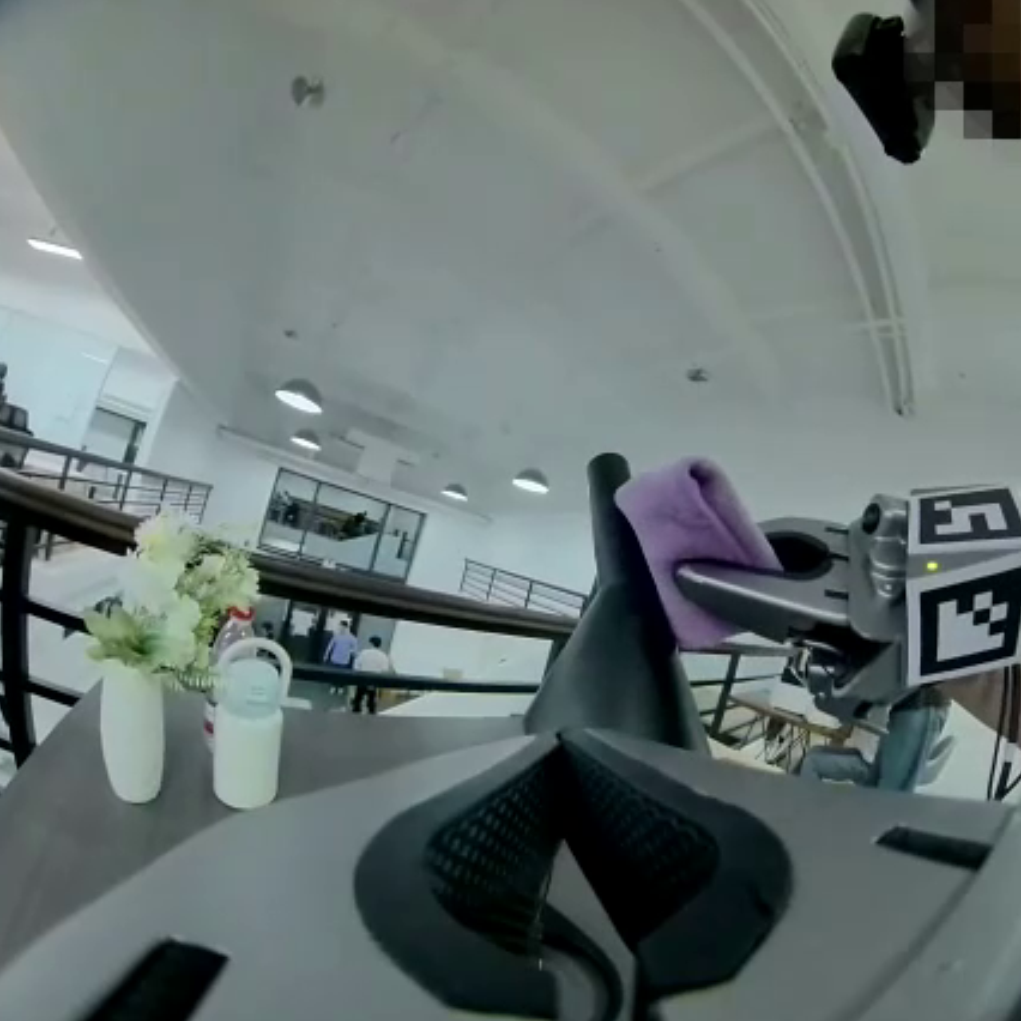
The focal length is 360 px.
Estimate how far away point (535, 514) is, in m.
6.49
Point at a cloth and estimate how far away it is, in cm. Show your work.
Pixel: (698, 540)
Endpoints: (651, 572), (757, 526)
Size in the image = √((757 - 651)² + (572 - 526)²) = 116 px
Physical size ≈ 6.9 cm
Distance = focal length · physical size / size in the image = 360 · 6.9 / 116 = 21.4 cm
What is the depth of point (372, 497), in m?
6.19
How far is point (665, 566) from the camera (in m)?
0.22
